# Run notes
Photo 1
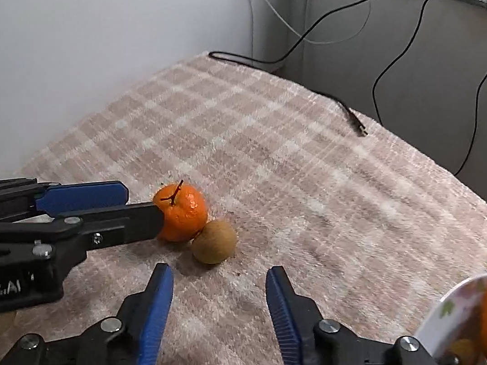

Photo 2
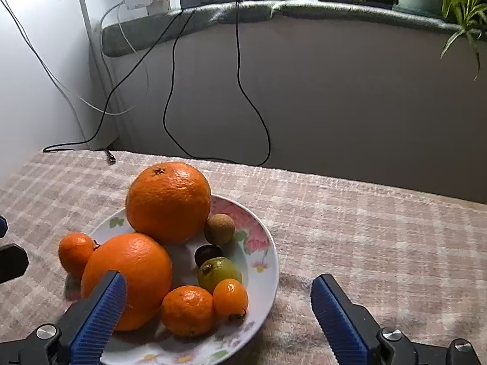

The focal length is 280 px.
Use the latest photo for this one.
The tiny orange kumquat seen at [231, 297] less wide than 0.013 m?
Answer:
nope
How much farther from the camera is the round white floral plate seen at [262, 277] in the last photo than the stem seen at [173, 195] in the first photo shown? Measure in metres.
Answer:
0.033 m
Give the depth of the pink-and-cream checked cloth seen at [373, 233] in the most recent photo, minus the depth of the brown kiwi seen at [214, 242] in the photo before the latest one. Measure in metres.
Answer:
0.082 m
